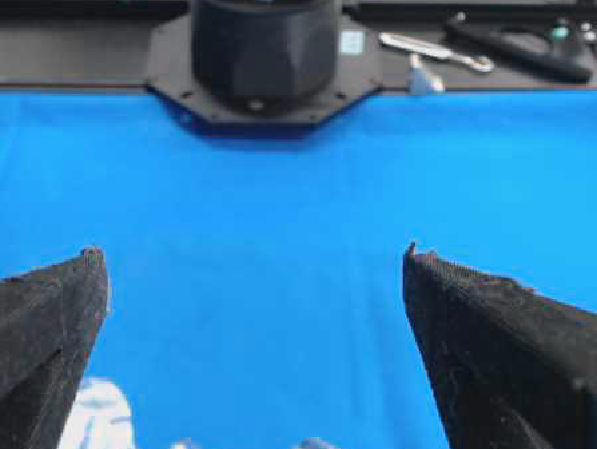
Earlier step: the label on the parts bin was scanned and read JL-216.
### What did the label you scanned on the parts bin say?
JL-216

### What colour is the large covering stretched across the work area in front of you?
The covering is bright blue.

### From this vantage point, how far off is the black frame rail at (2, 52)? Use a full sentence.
The distance between the lens and the black frame rail at (2, 52) is 813 millimeters.

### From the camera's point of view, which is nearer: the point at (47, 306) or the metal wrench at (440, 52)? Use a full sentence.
Between the metal wrench at (440, 52) and the point at (47, 306), the nearer to the camera turns out to be the point at (47, 306).

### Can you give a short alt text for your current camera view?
A robot gripper's two dark fingers over a blue surface, with a black base and tools on a dark rail behind.

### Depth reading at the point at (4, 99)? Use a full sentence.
The z-distance from the camera to the point at (4, 99) is 721 millimeters.

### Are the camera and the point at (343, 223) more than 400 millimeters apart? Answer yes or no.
yes

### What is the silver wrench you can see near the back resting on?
A dark rail or ledge

